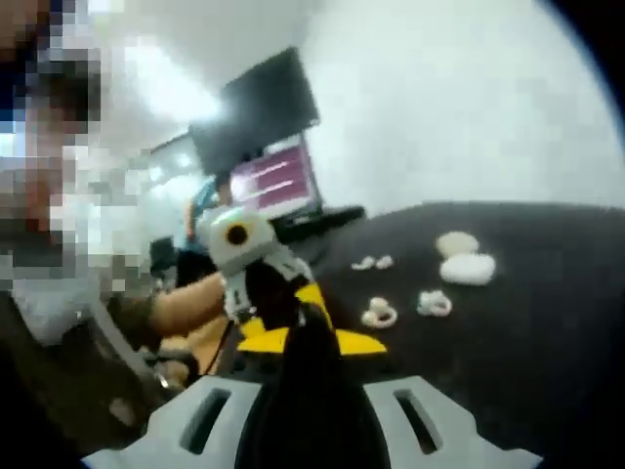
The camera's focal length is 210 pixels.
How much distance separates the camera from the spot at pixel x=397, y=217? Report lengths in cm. ~60.4cm
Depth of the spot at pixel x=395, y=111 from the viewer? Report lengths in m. ~0.715m
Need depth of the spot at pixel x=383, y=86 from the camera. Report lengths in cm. ~69.9cm
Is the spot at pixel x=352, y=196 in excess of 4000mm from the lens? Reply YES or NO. NO
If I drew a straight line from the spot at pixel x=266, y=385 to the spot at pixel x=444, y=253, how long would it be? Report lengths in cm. ~24.2cm
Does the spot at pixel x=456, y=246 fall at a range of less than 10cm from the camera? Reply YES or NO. NO
